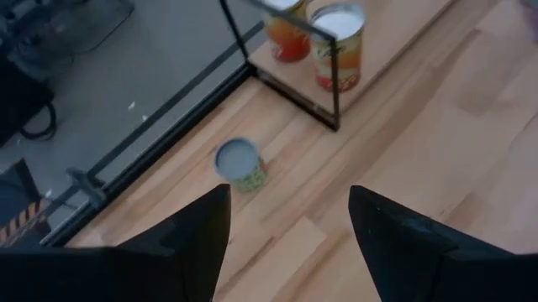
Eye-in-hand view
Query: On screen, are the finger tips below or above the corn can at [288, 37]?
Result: below
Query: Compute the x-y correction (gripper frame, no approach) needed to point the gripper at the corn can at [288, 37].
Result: right: 0.015 m, then up: 0.081 m
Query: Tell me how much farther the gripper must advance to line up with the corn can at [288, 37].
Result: 0.342 m
